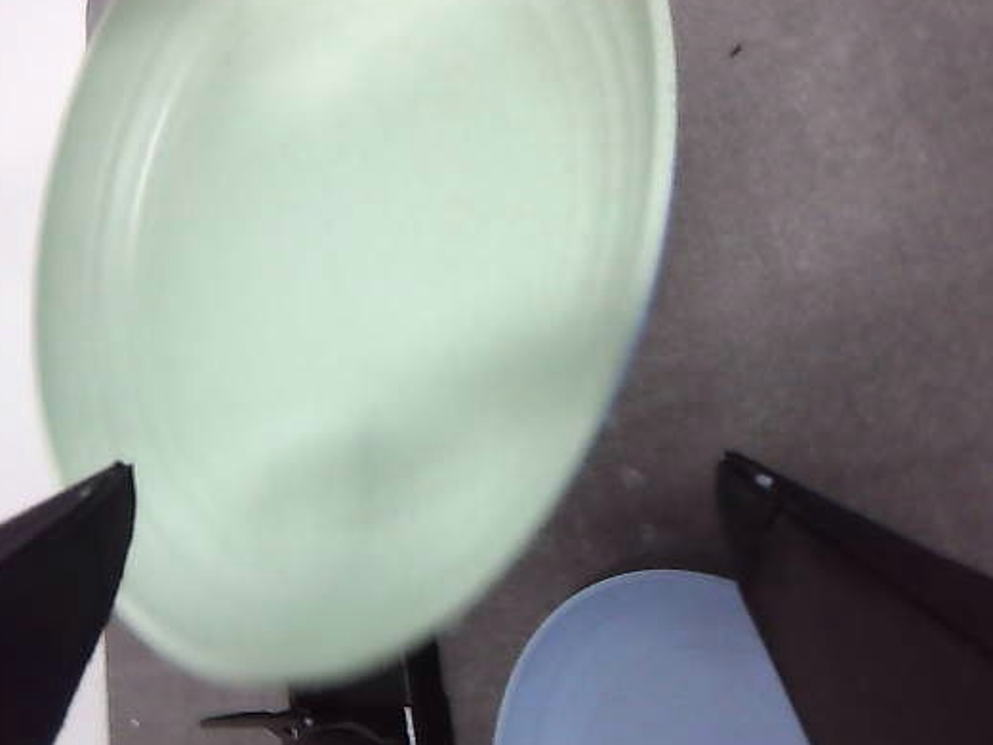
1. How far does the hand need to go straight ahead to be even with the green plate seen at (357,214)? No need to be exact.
12 centimetres
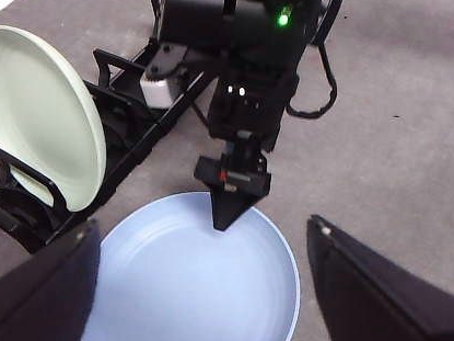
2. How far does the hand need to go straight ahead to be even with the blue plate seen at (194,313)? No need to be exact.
25 centimetres
